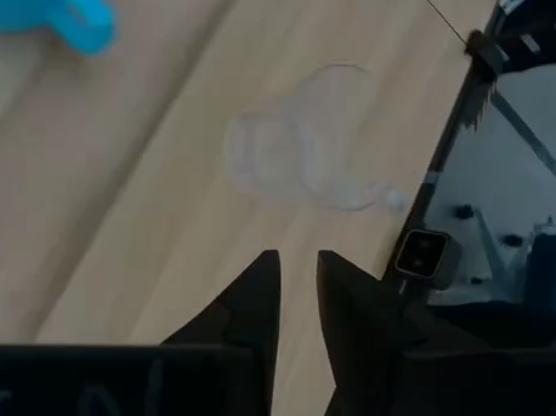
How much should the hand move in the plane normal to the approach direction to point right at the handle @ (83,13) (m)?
0.097 meters to the left, then 0.076 meters up
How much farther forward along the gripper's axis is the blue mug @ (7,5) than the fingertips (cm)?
~11.9 centimeters
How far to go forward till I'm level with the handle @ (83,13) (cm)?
~11.1 centimeters
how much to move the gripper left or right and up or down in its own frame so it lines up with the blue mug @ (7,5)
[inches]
5.4 inches to the left, then 3.2 inches up
